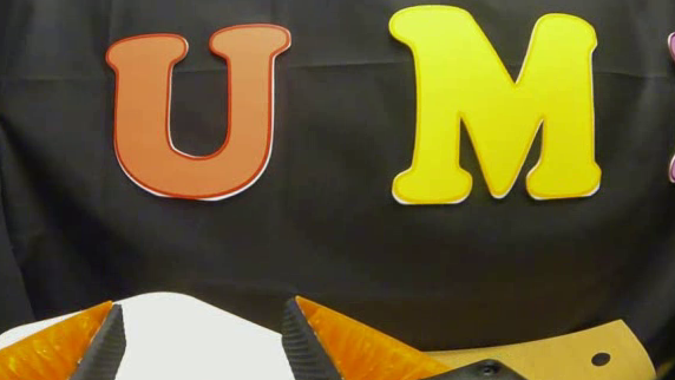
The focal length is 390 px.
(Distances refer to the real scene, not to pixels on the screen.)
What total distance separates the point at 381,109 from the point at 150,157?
0.341 m

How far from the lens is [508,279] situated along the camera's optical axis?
1.706 ft

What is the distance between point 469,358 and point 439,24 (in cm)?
56.9

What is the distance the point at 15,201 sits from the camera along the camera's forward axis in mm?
513

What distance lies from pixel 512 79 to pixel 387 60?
0.184m

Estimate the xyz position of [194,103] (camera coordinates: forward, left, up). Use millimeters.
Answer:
(492, 200, 140)

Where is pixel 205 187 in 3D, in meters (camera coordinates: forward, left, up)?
(0.506, 0.184, 0.003)

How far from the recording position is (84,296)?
0.577 metres

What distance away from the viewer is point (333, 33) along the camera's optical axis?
47.0 centimetres

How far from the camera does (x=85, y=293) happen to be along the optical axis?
1.886ft

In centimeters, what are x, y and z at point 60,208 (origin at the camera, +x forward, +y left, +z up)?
(52.7, 47.3, -5.0)

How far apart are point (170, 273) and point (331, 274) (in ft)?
0.813

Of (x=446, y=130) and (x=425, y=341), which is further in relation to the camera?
(x=425, y=341)

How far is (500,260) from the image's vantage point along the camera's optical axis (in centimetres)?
51.0

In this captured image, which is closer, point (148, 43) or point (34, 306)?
point (148, 43)

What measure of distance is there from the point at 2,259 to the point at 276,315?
21.45 inches

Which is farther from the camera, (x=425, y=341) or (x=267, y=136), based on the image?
(x=425, y=341)

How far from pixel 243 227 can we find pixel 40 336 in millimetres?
429

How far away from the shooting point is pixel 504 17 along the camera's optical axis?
1.505 feet

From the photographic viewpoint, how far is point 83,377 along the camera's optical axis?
0.076m

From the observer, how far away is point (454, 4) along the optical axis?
18.00 inches
